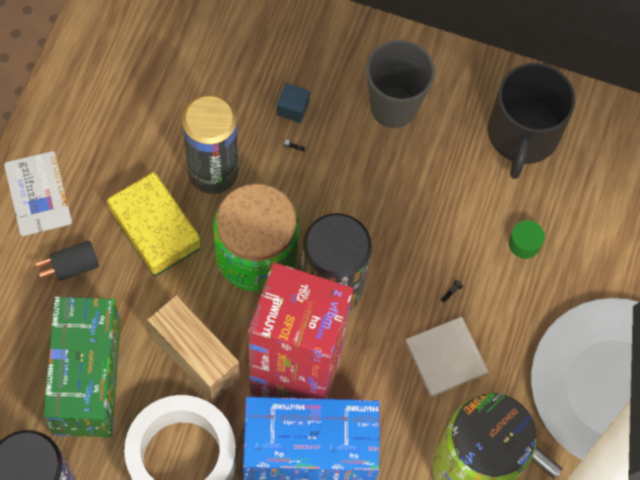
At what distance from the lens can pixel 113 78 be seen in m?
1.592

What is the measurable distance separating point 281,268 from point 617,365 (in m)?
0.403

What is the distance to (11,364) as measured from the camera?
57.97 inches

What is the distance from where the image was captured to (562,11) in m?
1.778

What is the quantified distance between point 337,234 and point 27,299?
334mm

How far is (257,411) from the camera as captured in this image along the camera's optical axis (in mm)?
1380

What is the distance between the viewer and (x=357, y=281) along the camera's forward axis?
142.6cm

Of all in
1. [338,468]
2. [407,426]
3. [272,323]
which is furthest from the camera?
[407,426]

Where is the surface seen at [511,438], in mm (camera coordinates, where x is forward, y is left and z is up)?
(1311, -170, -177)

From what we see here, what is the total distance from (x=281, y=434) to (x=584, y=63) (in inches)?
29.11

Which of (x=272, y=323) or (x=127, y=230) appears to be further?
(x=127, y=230)

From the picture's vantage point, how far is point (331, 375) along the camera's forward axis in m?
1.408

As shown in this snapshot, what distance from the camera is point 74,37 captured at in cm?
160.8

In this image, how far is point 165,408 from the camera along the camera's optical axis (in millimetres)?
1413

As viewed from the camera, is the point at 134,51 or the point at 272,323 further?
the point at 134,51

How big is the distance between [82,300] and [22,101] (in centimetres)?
27.3

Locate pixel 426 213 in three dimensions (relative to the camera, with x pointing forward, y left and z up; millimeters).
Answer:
(1549, -112, 28)
